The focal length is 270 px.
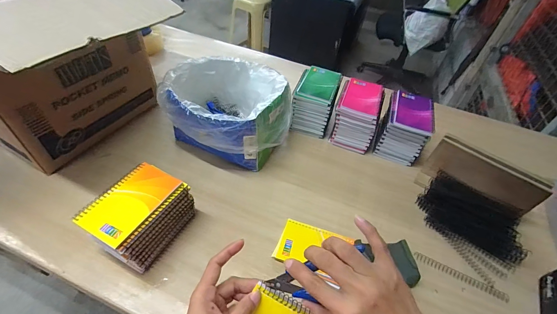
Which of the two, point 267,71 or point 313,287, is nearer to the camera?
point 313,287

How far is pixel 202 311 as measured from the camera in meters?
0.296

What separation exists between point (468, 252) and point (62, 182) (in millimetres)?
800

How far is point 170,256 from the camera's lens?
456mm

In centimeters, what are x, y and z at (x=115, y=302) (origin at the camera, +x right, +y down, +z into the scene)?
(-23.8, 21.2, 40.0)

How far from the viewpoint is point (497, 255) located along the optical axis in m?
0.512

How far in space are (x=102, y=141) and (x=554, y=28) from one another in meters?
1.760

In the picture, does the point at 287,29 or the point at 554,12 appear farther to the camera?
the point at 287,29

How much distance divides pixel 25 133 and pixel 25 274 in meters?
1.270

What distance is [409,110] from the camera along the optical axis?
25.03 inches

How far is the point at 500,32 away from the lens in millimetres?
1676

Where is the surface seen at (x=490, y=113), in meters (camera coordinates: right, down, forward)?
(1.122, -0.228, 1.445)

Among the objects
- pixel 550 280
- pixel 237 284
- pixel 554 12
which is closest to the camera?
pixel 237 284

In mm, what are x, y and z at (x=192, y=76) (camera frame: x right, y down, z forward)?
(-206, -192, 655)

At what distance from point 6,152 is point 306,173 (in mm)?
627

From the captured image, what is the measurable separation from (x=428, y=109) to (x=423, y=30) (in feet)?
6.790

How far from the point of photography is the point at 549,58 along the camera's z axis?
111.9 cm

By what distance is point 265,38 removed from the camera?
258.7 centimetres

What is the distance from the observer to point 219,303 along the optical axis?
32.6 centimetres

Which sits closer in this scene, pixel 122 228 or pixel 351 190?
pixel 122 228

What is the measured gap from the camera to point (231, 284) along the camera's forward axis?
34.0cm

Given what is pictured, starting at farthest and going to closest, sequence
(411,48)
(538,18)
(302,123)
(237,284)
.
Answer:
(411,48) → (538,18) → (302,123) → (237,284)

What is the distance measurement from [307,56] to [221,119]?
8.002 ft
